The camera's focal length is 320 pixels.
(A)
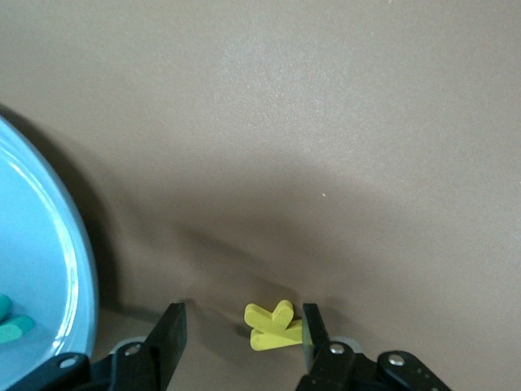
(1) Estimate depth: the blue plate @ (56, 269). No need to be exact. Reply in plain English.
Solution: The blue plate @ (56, 269) sits 155 millimetres from the camera.
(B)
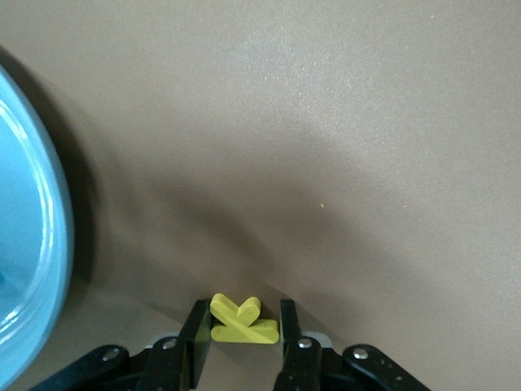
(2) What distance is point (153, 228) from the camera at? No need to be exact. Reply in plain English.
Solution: From the viewpoint of this photo, point (153, 228) is 151 millimetres away.
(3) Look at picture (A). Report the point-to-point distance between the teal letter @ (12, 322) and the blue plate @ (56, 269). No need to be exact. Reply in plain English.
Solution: As the crow flies, the teal letter @ (12, 322) to the blue plate @ (56, 269) is 34 millimetres.
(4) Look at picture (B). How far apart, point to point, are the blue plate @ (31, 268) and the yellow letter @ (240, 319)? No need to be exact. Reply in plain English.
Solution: A string stretched from the blue plate @ (31, 268) to the yellow letter @ (240, 319) would measure 104 millimetres.
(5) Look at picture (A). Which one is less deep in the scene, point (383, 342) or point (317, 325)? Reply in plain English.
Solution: Looking at point (383, 342) and point (317, 325), the camera sits closer to point (317, 325).
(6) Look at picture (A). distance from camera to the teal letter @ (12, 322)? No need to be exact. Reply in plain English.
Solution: The depth at the teal letter @ (12, 322) is 155 millimetres.
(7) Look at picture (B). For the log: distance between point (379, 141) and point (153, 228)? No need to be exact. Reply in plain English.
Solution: Measured in 3D, the distance from point (379, 141) to point (153, 228) is 111 millimetres.
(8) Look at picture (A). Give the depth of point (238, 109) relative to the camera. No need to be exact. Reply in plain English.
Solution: From the lens, point (238, 109) is about 146 millimetres away.
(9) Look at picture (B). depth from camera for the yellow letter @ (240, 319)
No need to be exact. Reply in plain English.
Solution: The camera is separated from the yellow letter @ (240, 319) by 151 millimetres.
